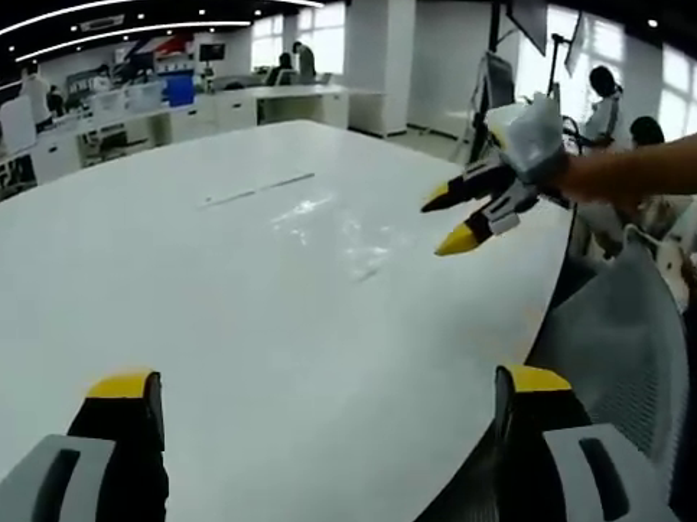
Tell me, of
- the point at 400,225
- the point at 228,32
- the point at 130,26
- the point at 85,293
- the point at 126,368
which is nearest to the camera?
the point at 126,368

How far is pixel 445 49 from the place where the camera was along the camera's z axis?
12.211 feet

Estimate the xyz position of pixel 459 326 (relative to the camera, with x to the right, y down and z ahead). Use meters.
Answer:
(0.135, 0.081, 0.348)

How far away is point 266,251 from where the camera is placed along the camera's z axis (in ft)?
1.466

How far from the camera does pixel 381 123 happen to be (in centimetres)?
409.4

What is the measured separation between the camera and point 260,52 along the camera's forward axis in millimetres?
5203

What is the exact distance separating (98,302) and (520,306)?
1.909 ft

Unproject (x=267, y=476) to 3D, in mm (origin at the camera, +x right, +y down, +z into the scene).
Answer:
(-60, 175, 195)

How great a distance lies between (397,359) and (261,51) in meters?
6.920

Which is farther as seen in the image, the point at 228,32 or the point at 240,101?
the point at 228,32

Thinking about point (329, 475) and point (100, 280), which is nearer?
point (329, 475)

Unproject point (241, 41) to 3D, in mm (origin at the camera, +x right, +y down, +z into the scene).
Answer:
(-2235, -4718, 5042)

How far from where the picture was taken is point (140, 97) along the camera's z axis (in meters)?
1.734

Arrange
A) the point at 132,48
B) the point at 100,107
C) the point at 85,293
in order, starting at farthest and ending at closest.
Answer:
the point at 132,48
the point at 100,107
the point at 85,293

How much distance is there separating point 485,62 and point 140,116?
2223 millimetres

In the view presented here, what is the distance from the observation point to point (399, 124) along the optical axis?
14.300ft

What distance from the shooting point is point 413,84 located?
14.339ft

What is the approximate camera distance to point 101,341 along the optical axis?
0.871 feet

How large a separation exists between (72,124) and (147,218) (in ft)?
7.432

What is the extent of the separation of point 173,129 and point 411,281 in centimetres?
234.1

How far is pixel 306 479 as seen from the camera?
0.647 ft

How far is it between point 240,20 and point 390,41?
12.222 feet
